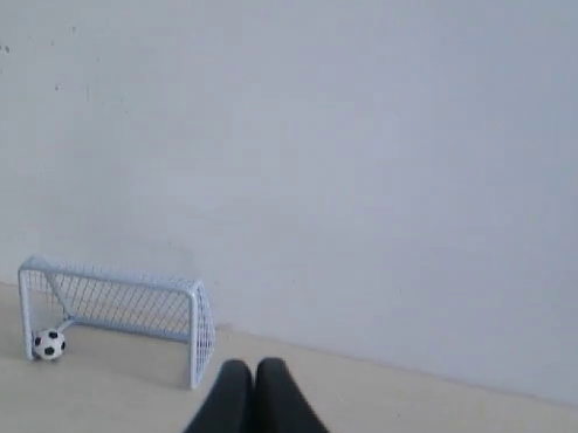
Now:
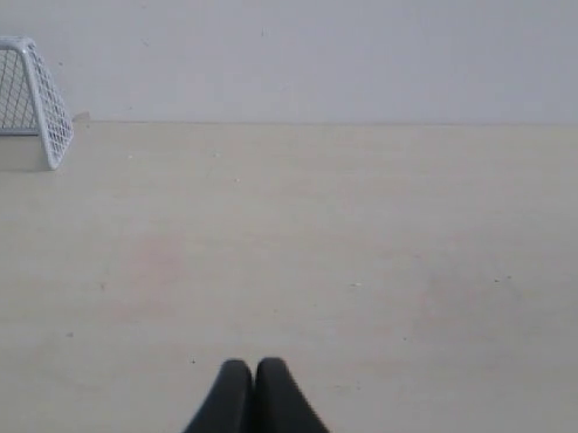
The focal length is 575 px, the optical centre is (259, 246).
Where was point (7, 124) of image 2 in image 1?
[163, 330]
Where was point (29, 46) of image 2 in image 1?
[198, 289]
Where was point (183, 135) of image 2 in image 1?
[312, 364]
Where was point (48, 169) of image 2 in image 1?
[189, 388]
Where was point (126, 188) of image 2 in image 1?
hidden
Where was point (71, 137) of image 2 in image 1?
[213, 348]
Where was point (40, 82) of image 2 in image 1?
[199, 318]
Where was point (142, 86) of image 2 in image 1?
[282, 312]
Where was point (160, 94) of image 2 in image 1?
[298, 321]
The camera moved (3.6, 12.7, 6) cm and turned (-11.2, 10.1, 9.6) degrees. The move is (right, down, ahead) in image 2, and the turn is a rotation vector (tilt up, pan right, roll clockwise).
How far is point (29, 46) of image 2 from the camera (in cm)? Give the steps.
Same point in image 1: (198, 289)
Lens distortion: small
Without the rotation = (198, 289) rotated by (11.2, -10.1, -9.6) degrees = (91, 195)
Shift in y = 195 - 46 = 149 px
Pixels from centre = 195 - 246 = -51 px
Depth = (focal length * move down - pixels from centre * move ahead) / shift = (575 * 12.7 - (-51) * 6) / 149 = (7302.5 - (-306)) / 149 = 7608.5 / 149 = 51.1 cm
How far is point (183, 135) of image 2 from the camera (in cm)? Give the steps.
Same point in image 1: (312, 364)
Lens distortion: small
Without the rotation = (312, 364) rotated by (11.2, -10.1, -9.6) degrees = (220, 248)
Shift in y = 248 - 135 = 113 px
Pixels from centre = 248 - 246 = 2 px
Depth = (focal length * move down - pixels from centre * move ahead) / shift = (575 * 12.7 - 2 * 6) / 113 = (7302.5 - 12) / 113 = 7290.5 / 113 = 64.5 cm
